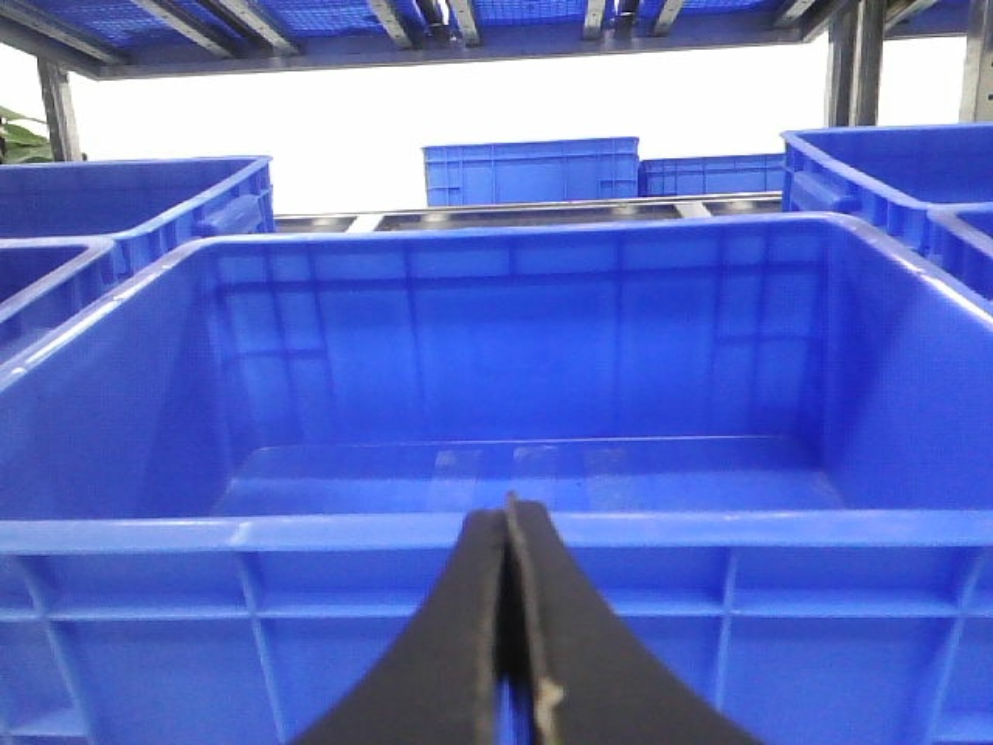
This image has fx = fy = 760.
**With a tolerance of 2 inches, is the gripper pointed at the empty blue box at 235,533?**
No

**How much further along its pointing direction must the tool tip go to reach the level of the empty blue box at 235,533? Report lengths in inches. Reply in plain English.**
Along the tool axis, the empty blue box at 235,533 sits beyond the tool tip by 3.3 inches.

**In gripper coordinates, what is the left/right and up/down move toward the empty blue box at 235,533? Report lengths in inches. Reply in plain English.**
In the gripper's own frame, pointing the fingers straight at the empty blue box at 235,533 calls for a shift of 2.9 inches to the left and 2.0 inches down.

